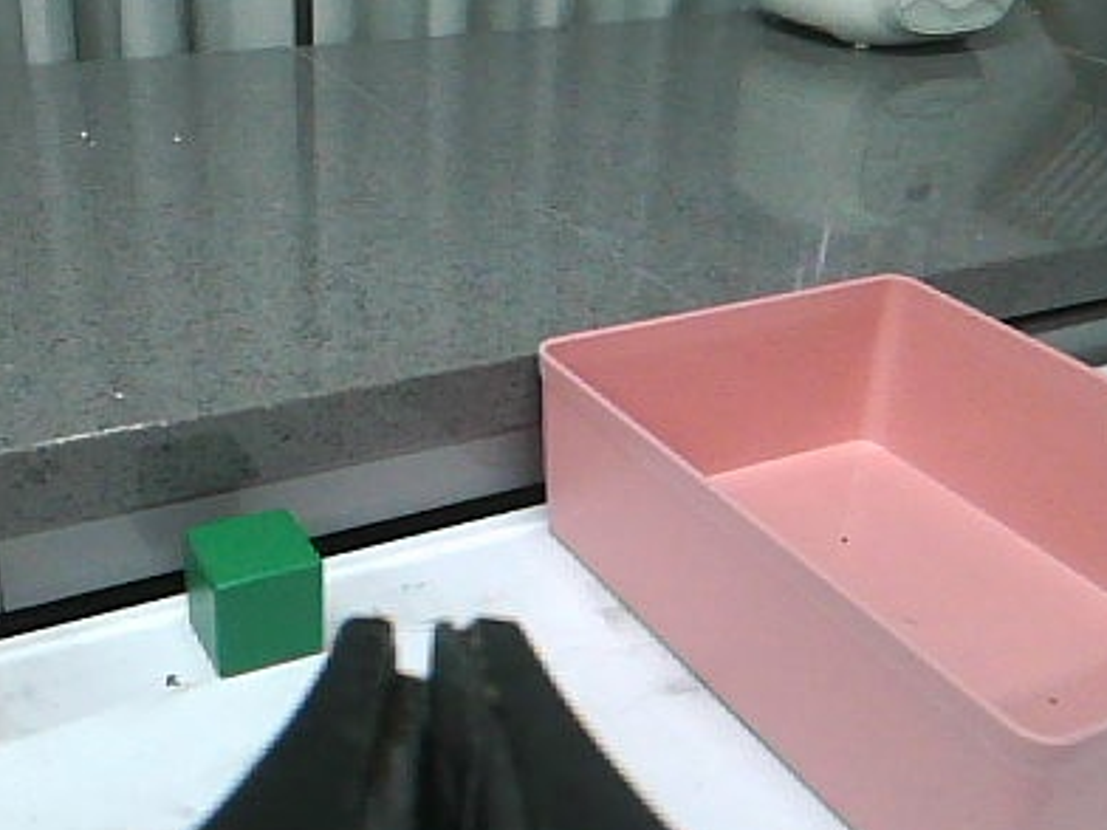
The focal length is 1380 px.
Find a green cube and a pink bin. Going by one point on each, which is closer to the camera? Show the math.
Green cube: pixel (252, 566), depth ≈ 58.9 cm
Pink bin: pixel (1029, 619), depth ≈ 65.4 cm
Comparison: 58.9 < 65.4
Closer to the camera: green cube
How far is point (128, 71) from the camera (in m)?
1.13
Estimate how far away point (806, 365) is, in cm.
75.2
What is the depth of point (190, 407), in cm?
61.7
